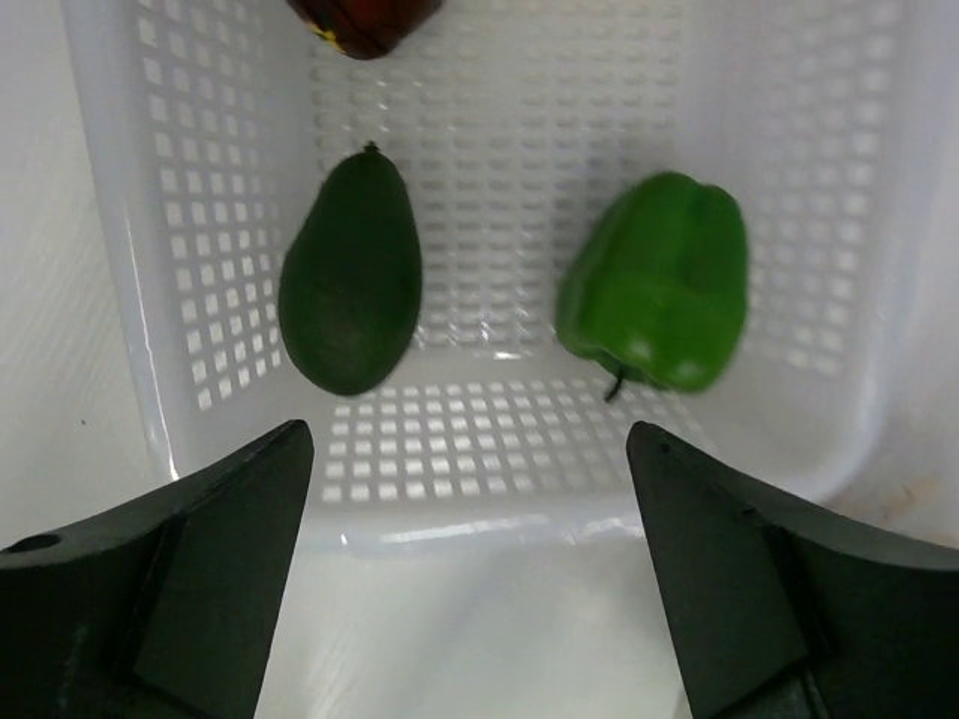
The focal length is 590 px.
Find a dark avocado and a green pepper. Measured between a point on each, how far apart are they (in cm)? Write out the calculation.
Dark avocado: at (348, 279), depth ≈ 22.4 cm
Green pepper: at (654, 285), depth ≈ 22.9 cm
Offset across the image ≈ 11.9 cm
Depth offset = 22.9 − 22.4 = 0.5 cm
Distance = √(offset across the image² + depth offset²) = √(11.9² + 0.5²) = 11.9 cm
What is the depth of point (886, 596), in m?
0.06
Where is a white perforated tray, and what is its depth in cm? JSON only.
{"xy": [493, 433], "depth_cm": 25.4}
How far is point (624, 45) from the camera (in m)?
0.27
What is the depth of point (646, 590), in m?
0.35
